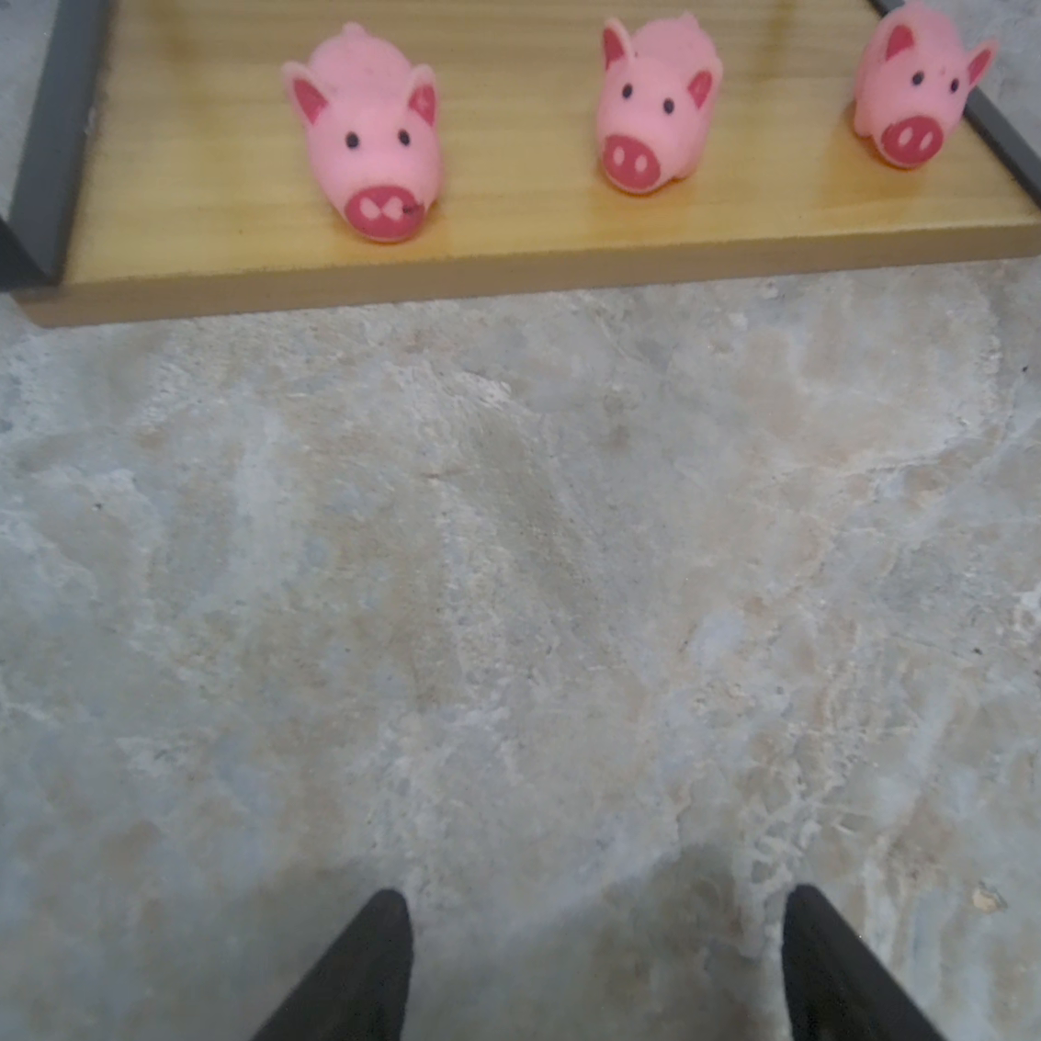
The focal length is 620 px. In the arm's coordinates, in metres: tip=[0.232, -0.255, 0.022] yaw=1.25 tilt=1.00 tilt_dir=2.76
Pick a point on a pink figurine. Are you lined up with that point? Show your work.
Pink figurine: at (364, 101)
Going straight down, the gripper lands at: (586, 924)
Error right in the picture ≈ -0.053 m
Error up in the picture ≈ 0.149 m
Picture right, in the arm's axes = (cos(yaw), sin(yaw)) = (cos(1.25), sin(1.25)) = (0.315, 0.949)
Picture up, in the arm's axes = (-sin(yaw), cos(yaw)) = (-0.949, 0.315)
Move = error right × picture right + error up × picture up = -0.053 × (0.315, 0.949) + 0.149 × (-0.949, 0.315) = (-0.158, -0.003) m
Target = tip + move = (0.232, -0.255) + (-0.158, -0.003) = (0.074, -0.258) m
Length of the move = √((-0.158)² + (-0.003)²) = 0.158 m
Lined up (within 0.02 m)? 0.158 ≥ 0.02, so no
